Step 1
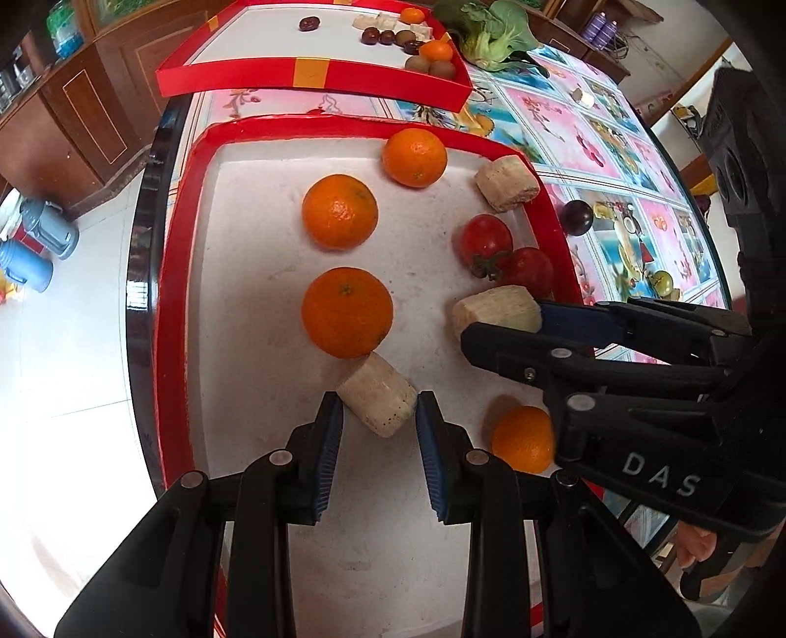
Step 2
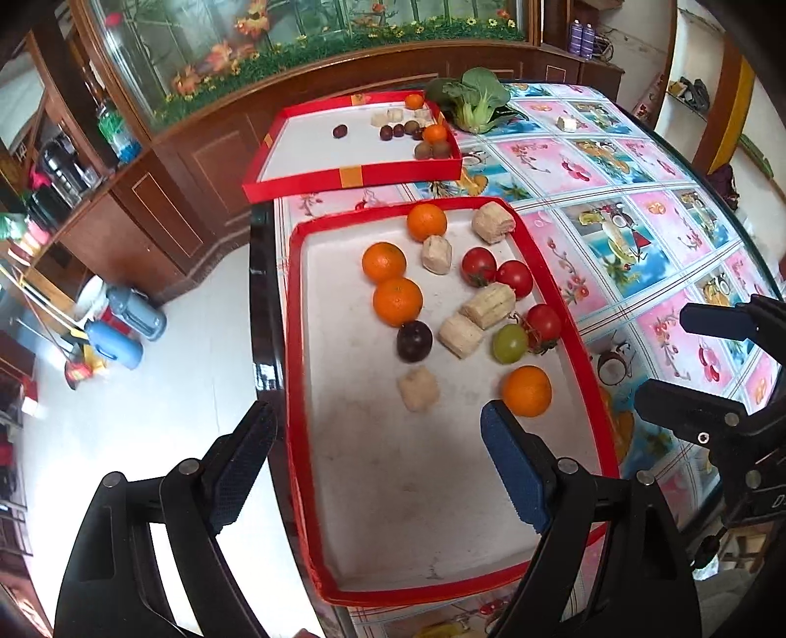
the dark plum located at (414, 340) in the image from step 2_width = 25 millimetres
